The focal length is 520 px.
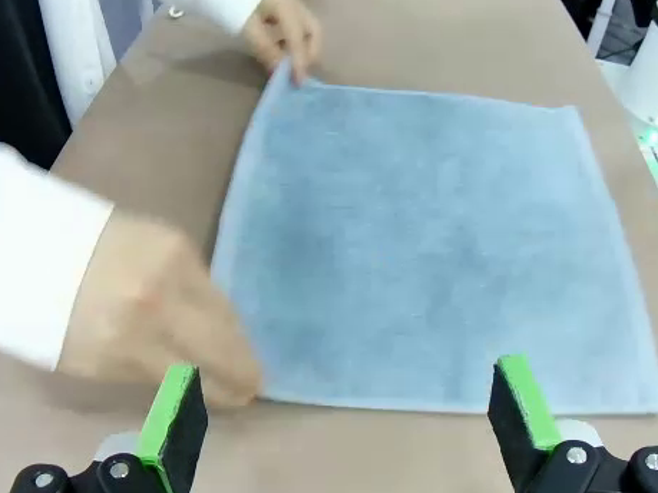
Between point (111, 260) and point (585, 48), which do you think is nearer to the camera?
point (111, 260)

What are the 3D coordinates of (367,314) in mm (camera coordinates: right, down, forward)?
(27, 48, 361)

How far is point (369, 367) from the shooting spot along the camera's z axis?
0.336 m

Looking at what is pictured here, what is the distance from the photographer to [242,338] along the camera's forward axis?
0.285 meters

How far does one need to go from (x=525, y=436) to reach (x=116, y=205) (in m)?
0.395

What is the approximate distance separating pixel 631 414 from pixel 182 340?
30.1 centimetres

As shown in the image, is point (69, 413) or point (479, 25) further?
point (479, 25)

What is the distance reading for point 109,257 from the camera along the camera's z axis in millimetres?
231

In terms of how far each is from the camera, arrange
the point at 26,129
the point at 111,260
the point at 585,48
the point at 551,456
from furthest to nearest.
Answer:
1. the point at 585,48
2. the point at 26,129
3. the point at 111,260
4. the point at 551,456

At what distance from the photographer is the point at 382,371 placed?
1.098ft

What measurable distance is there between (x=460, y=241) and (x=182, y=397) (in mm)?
320

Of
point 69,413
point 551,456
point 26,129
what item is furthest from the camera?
point 26,129

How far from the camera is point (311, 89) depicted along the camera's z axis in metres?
0.522

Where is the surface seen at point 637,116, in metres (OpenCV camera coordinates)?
(0.505, -0.211, 0.730)

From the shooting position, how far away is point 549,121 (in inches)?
20.04

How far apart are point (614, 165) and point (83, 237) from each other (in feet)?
1.571

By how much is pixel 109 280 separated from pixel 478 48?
533mm

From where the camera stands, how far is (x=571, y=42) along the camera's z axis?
2.047 feet

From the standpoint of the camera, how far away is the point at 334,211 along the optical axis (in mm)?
419

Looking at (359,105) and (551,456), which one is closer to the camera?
(551,456)

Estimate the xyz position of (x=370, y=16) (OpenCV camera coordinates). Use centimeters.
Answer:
(5.3, -29.9, 62.9)

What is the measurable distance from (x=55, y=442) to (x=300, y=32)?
16.60 inches

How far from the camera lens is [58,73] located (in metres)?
0.484
